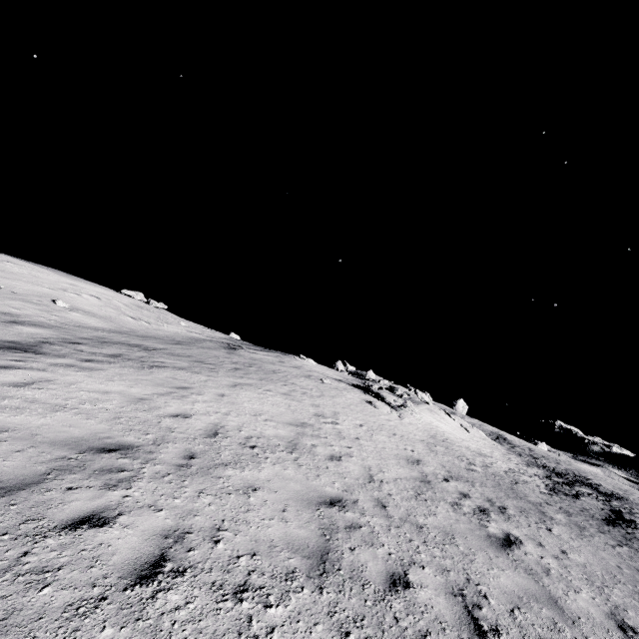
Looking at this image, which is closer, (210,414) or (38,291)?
(210,414)

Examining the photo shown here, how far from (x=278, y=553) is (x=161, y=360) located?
9.69 m

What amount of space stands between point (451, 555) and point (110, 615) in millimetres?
5349

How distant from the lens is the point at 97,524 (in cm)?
383

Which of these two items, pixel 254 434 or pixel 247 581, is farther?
pixel 254 434

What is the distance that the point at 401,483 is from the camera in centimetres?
857

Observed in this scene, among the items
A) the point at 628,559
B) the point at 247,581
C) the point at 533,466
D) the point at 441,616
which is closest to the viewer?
the point at 247,581

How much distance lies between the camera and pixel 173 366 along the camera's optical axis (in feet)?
38.9

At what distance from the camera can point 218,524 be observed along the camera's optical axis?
450 centimetres

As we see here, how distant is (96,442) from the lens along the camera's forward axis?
18.5 feet

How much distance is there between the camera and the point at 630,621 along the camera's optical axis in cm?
543

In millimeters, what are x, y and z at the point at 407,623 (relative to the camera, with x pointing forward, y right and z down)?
(3846, 1064, 3659)

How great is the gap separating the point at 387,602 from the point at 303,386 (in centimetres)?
1079

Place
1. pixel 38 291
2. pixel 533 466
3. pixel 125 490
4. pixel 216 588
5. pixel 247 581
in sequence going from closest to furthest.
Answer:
pixel 216 588 < pixel 247 581 < pixel 125 490 < pixel 38 291 < pixel 533 466

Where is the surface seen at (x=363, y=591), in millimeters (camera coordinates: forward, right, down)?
(4148, 577, 3533)

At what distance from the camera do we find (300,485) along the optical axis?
6.51 m

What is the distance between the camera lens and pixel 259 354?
2067 centimetres

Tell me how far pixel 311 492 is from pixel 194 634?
363 cm

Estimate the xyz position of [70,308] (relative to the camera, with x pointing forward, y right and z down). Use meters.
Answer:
(15.43, -12.03, -0.55)

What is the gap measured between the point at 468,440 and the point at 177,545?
19.1 m

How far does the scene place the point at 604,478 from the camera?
84.1ft

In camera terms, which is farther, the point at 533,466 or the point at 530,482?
the point at 533,466

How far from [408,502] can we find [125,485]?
595 cm
